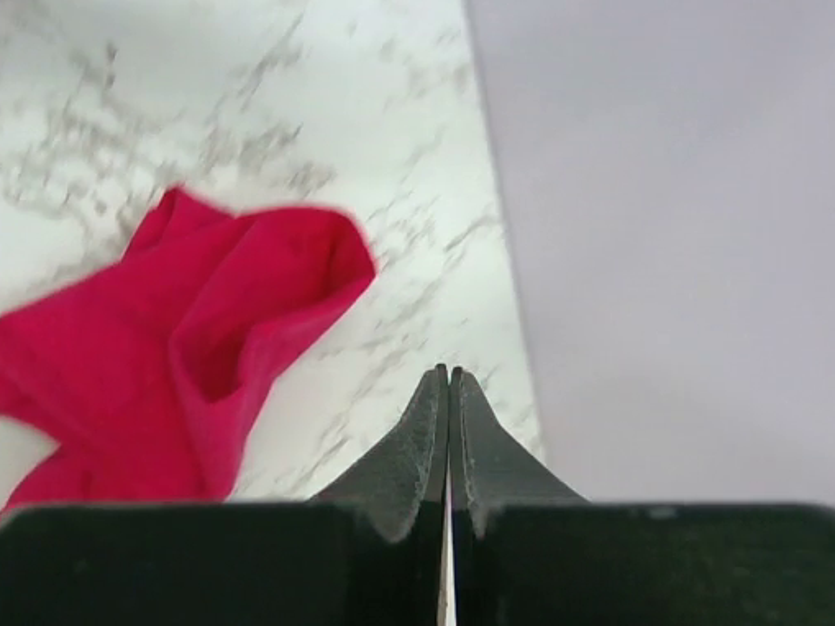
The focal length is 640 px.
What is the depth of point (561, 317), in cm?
69.1
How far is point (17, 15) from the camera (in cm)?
40.5
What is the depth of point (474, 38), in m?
0.724
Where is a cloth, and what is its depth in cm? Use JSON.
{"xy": [150, 362], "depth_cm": 39.1}
